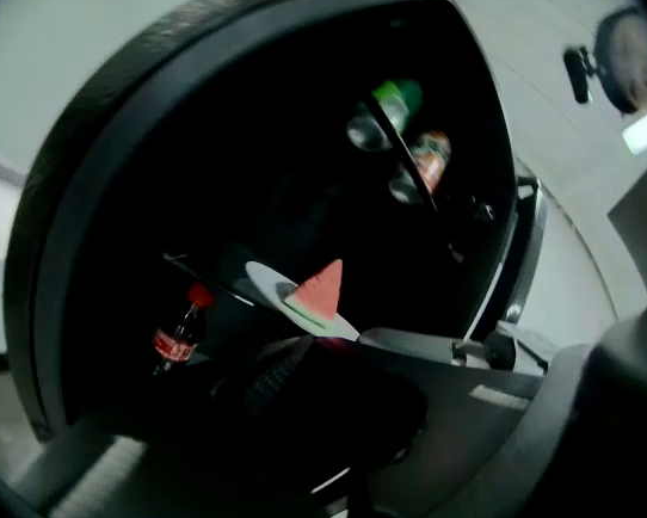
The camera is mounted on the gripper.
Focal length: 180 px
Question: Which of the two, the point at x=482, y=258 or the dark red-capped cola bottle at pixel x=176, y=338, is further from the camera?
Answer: the point at x=482, y=258

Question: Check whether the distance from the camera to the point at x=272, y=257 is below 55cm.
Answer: yes

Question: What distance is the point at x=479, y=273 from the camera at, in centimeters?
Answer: 22.2cm

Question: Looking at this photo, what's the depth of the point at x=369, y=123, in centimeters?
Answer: 15.8cm

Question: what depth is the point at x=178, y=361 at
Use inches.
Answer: 6.5in

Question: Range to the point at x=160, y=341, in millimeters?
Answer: 152mm

